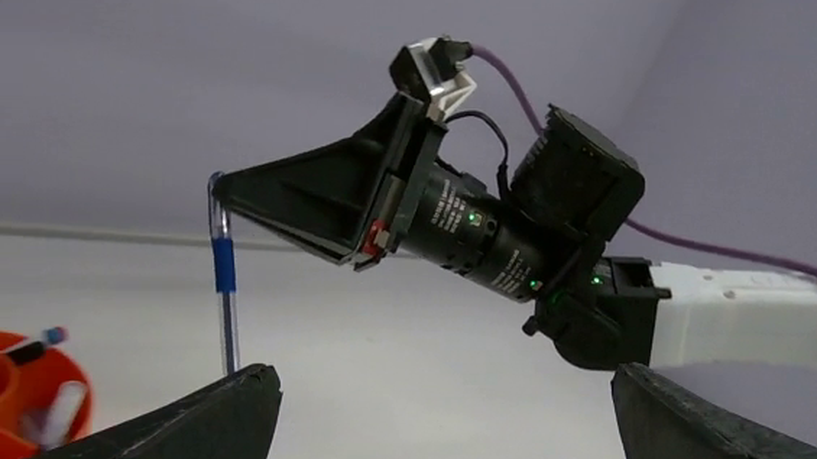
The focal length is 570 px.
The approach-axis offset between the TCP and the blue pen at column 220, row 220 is 14.3 cm.
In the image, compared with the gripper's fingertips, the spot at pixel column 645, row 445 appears lower.
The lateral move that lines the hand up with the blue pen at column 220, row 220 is 12.4 cm left.
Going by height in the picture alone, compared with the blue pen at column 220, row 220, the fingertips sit lower.
